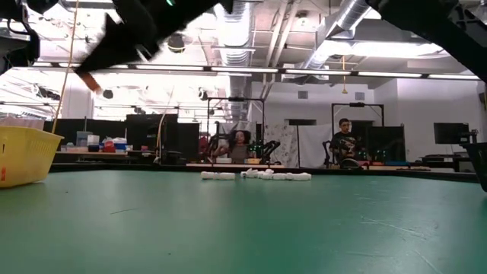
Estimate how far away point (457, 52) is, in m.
0.37
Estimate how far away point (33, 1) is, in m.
0.44
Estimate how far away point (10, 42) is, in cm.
54.2
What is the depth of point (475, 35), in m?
0.34
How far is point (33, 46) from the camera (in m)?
0.58
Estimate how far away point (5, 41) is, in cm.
53.8
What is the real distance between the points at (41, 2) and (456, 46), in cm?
69.0
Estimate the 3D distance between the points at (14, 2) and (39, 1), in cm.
16.1
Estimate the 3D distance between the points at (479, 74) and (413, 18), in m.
0.13
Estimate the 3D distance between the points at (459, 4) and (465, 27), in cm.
3.5
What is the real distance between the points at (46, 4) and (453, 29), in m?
0.69
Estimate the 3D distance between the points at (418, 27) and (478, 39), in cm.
7.5
